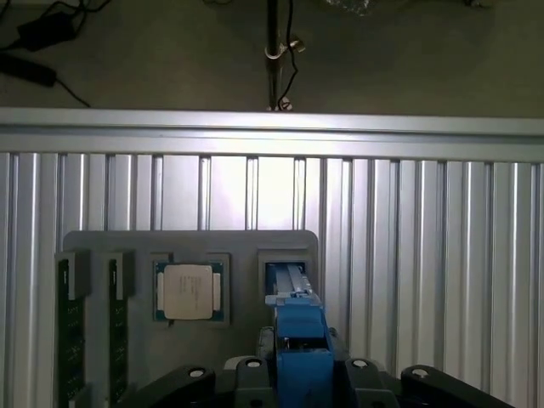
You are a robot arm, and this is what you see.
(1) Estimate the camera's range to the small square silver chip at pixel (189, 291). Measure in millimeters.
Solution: About 255 mm from the camera.
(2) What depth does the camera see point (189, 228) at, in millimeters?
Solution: Maybe 275 mm.
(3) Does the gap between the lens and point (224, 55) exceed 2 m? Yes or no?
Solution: No
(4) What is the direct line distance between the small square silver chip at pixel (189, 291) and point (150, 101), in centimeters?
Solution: Estimated: 100.4 cm.
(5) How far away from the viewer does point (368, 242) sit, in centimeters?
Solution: 27.8 cm.
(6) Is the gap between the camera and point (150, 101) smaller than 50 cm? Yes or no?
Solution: No
